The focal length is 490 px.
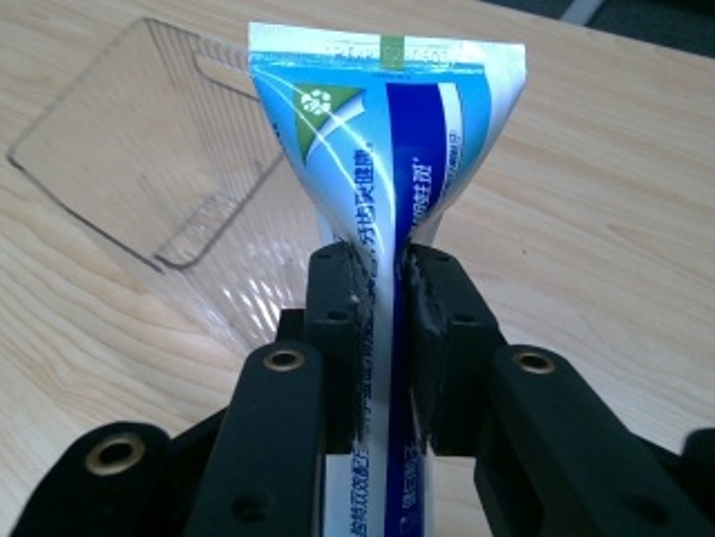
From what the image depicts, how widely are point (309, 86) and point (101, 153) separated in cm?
17.4

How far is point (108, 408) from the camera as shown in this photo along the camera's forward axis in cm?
24.5

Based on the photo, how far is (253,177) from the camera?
0.276 meters

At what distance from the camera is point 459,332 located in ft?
0.248

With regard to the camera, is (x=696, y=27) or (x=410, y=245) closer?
(x=410, y=245)

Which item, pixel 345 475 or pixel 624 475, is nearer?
pixel 624 475

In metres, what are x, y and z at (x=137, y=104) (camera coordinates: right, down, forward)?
(-0.108, -0.080, 0.233)

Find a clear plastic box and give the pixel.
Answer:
(159, 177)

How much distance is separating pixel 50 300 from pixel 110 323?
4.5 cm

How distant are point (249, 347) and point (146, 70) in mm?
143

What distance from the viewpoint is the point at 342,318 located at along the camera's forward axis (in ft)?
0.261

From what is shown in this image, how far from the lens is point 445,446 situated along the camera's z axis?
0.081 meters

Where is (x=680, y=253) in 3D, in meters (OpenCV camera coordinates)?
(0.176, -0.008, 0.270)

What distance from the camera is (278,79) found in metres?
0.096

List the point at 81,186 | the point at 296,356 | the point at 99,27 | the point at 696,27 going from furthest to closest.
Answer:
the point at 696,27
the point at 99,27
the point at 81,186
the point at 296,356

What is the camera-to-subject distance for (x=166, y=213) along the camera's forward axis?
28.6 cm

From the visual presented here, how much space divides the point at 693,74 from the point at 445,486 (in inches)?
12.72

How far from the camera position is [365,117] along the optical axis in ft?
0.313
